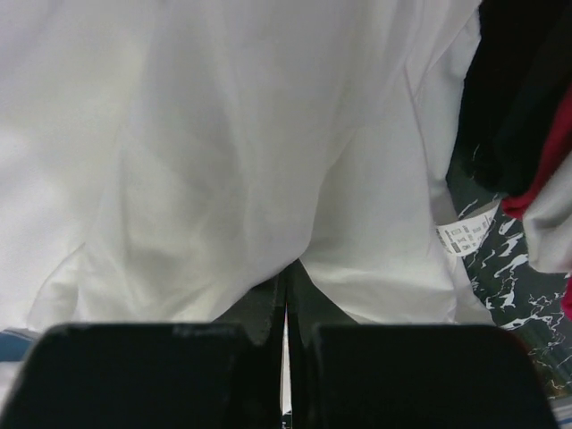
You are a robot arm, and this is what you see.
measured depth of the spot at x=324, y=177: 0.123 m
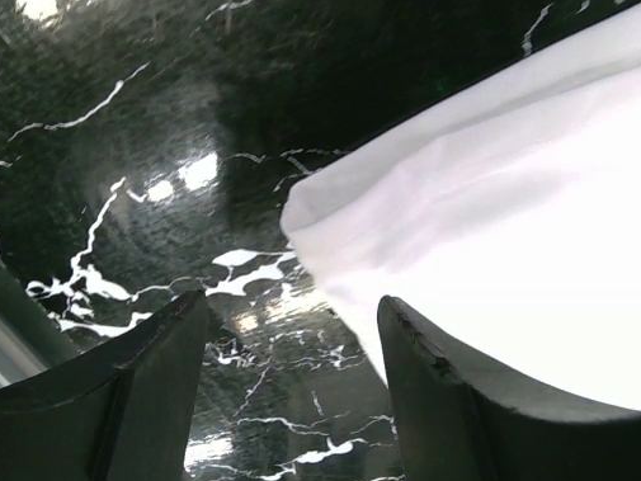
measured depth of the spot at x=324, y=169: 0.158 m
